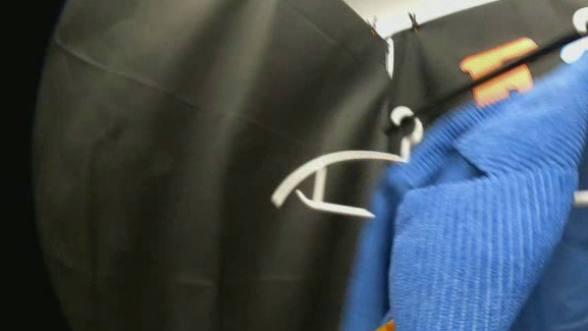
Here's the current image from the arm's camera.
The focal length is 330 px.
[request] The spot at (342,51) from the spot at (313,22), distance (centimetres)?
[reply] 14.5
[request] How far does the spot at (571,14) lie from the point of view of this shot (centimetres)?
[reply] 61.3
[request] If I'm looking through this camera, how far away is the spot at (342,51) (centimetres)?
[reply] 94.7
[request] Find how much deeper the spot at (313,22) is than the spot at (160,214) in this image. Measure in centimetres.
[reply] 30.3
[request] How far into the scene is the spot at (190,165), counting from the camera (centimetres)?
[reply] 62.3
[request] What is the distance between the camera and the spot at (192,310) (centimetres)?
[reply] 56.5
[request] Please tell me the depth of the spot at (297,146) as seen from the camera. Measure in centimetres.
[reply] 80.4
